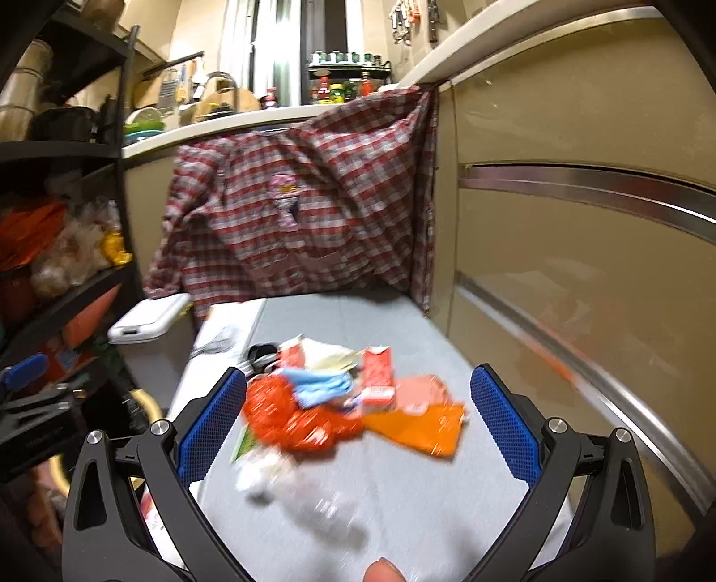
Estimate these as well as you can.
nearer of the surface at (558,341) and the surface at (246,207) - the surface at (558,341)
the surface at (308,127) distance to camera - 53.4 centimeters
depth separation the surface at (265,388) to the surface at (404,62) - 58.8 centimeters
